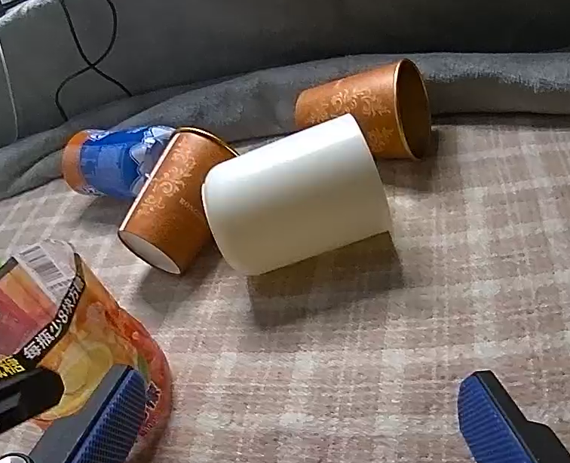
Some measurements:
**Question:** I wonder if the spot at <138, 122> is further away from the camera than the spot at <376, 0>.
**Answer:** yes

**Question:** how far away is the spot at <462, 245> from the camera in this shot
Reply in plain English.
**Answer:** The distance between the lens and the spot at <462, 245> is 25.8cm.

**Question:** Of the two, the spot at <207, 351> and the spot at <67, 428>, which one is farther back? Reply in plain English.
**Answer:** Ranking the spot at <207, 351> and the spot at <67, 428> by depth, the farther comes out as the spot at <207, 351>.

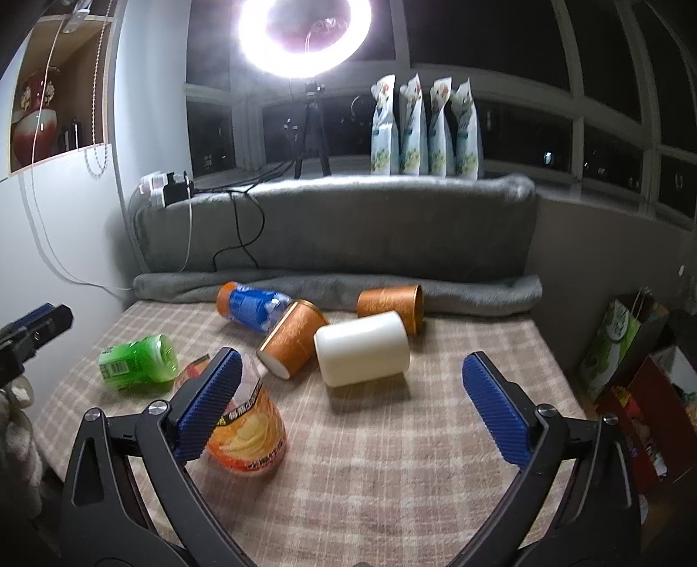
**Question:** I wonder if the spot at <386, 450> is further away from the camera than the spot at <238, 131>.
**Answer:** no

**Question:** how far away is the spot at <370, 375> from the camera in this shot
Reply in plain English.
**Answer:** The distance between the lens and the spot at <370, 375> is 27.6cm.

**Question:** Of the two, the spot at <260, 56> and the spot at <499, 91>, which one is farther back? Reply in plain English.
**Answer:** Ranking the spot at <260, 56> and the spot at <499, 91> by depth, the farther comes out as the spot at <499, 91>.

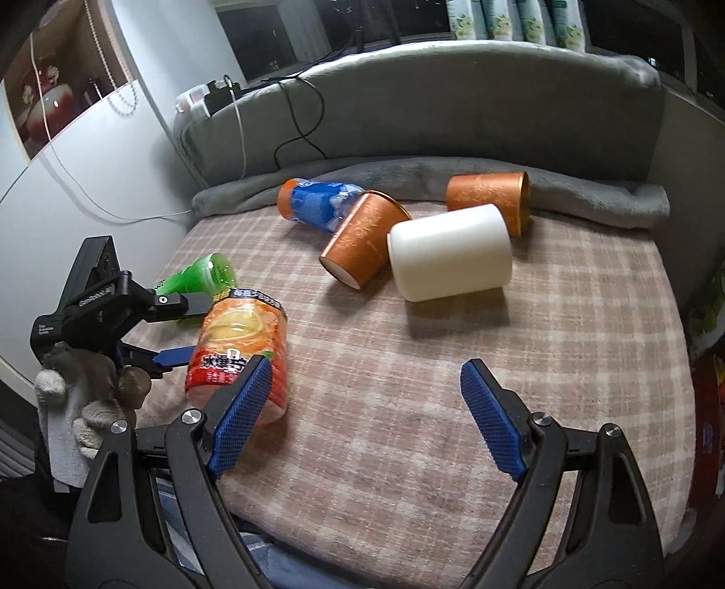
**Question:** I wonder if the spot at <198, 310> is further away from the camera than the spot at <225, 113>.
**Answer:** no

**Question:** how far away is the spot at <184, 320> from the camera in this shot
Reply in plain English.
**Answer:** The distance between the lens and the spot at <184, 320> is 33.2cm.

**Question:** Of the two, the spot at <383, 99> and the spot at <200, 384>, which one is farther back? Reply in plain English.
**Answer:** Ranking the spot at <383, 99> and the spot at <200, 384> by depth, the farther comes out as the spot at <383, 99>.

